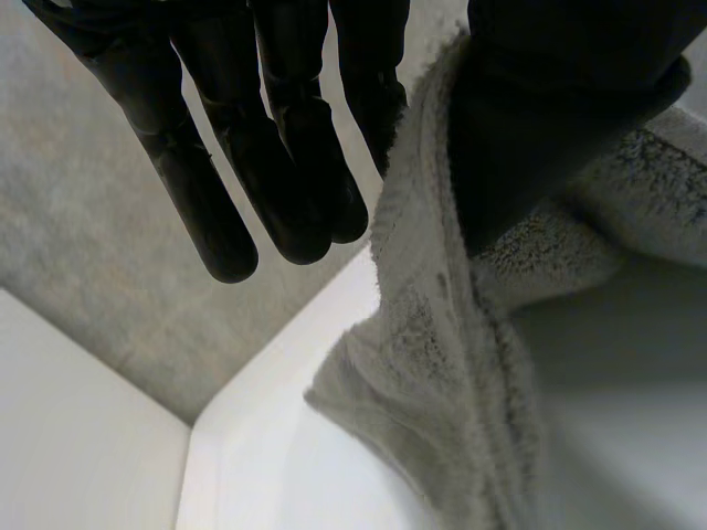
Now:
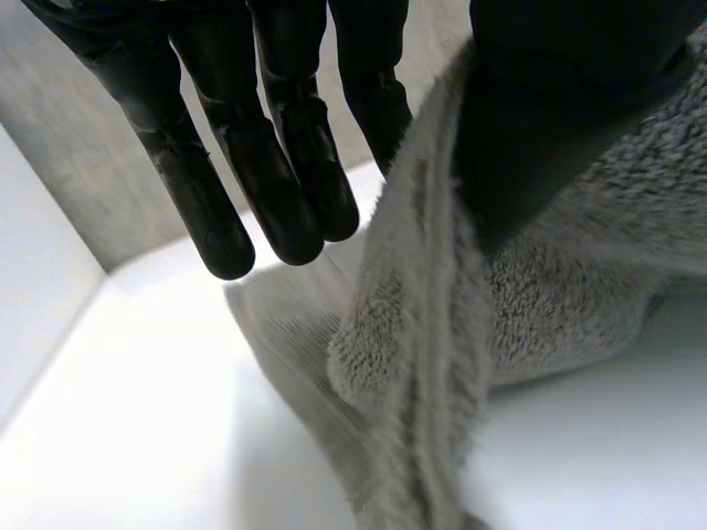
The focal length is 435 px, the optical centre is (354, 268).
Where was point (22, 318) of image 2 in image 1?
[137, 505]
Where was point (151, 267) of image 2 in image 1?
[228, 406]
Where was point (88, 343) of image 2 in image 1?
[201, 506]
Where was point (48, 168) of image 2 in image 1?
[110, 353]
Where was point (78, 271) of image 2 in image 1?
[166, 435]
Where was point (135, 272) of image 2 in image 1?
[215, 416]
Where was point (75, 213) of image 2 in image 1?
[145, 383]
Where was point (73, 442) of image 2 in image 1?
out of view
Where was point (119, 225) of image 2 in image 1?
[186, 378]
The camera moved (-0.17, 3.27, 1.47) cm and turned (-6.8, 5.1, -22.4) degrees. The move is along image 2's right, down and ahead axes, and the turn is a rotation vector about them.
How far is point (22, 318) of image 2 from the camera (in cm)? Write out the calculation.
Match in image 1: (137, 505)
Lens distortion: small
Corrected for the turn = (137, 505) rotated by (6.8, -5.1, 22.4) degrees = (31, 348)
Shift in y = 348 − 318 = 30 px
Pixels from centre = 348 − 268 = 80 px
Depth = (focal length × move down − pixels from centre × move ahead) ÷ shift = (435 × 3.27 − 80 × 1.47) ÷ 30 = (1422.45 − 117.6) ÷ 30 = 1304.85 ÷ 30 = 43.5 cm
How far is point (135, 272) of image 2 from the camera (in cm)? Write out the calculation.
Match in image 1: (215, 416)
Lens distortion: small
Corrected for the turn = (215, 416) rotated by (6.8, -5.1, 22.4) degrees = (139, 295)
Shift in y = 295 − 272 = 23 px
Pixels from centre = 295 − 268 = 27 px
Depth = (focal length × move down − pixels from centre × move ahead) ÷ shift = (435 × 3.27 − 27 × 1.47) ÷ 23 = (1422.45 − 39.69) ÷ 23 = 1382.76 ÷ 23 = 60.1 cm
